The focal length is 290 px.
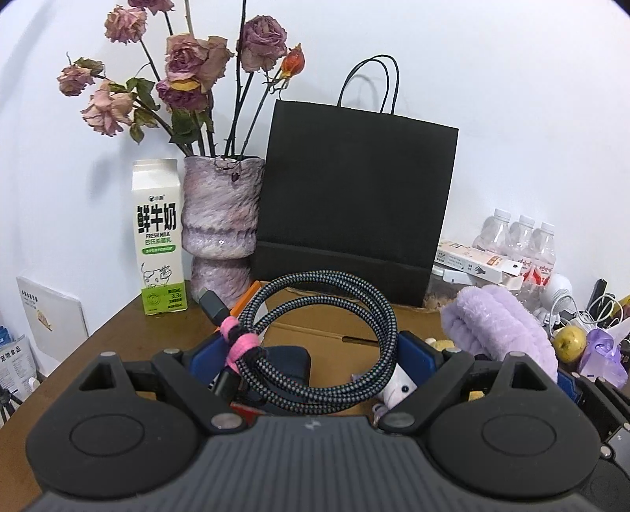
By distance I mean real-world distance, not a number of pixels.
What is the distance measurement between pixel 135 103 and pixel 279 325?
413 mm

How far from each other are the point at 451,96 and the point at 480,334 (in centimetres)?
43.9

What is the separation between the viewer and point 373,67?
0.409 m

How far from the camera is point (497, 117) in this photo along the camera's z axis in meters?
0.409

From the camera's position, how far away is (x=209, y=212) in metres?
0.387

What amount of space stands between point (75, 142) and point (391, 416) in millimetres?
802

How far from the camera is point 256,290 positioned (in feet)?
1.305

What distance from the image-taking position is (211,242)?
40.2cm

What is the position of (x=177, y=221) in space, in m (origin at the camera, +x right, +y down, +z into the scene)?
(-0.195, -0.060, 0.387)

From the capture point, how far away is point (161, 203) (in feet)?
1.197

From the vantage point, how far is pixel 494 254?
1.406ft

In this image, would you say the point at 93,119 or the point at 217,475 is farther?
the point at 93,119

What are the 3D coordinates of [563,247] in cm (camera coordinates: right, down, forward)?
(54.6, -3.3, 46.9)

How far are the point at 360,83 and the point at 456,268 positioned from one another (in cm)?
33.8

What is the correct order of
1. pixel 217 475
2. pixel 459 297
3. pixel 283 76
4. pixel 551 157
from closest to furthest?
pixel 217 475 → pixel 459 297 → pixel 283 76 → pixel 551 157

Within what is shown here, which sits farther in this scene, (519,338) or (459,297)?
(459,297)

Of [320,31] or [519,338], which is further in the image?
[320,31]

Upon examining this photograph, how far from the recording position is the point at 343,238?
399 millimetres

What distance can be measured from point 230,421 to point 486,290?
0.631ft

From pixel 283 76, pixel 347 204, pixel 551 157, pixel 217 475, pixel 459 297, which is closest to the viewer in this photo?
pixel 217 475

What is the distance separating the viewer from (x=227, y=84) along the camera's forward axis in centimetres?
43.8

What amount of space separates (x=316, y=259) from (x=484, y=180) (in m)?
0.340

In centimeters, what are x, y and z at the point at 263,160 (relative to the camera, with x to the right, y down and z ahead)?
(-7.1, -14.6, 39.7)
